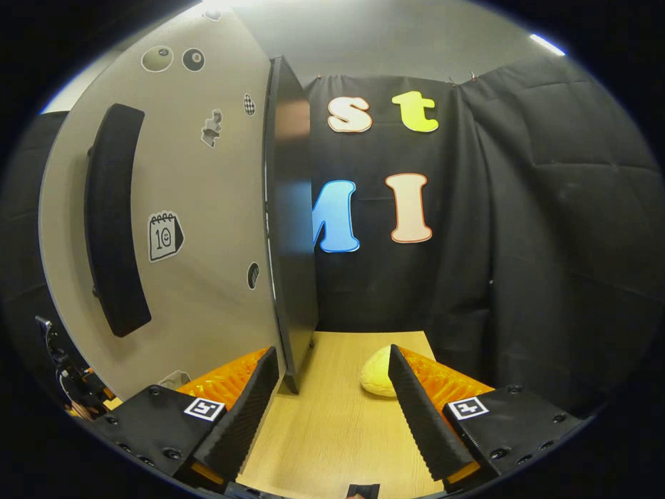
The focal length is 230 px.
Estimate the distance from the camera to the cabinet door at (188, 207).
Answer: 190 mm
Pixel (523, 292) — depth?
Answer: 586 mm
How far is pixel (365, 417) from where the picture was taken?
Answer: 399 mm
